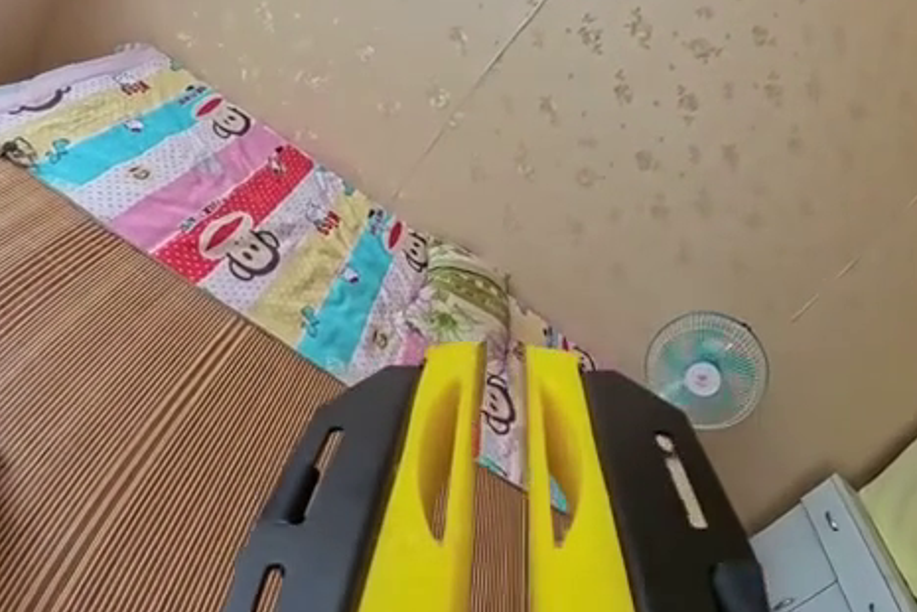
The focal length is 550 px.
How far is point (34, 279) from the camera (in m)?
0.777
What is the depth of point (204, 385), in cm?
90.6
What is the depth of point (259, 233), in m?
1.333
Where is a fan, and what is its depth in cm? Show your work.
Location: (710, 364)
Endpoints: (665, 328), (756, 406)
Span in pixels = √((756 - 665)² + (406 - 328)²) = 120 px
Physical span ≈ 40.9 cm
Depth = focal length · physical span / span in pixels = 550 · 40.9 / 120 = 187.5 cm
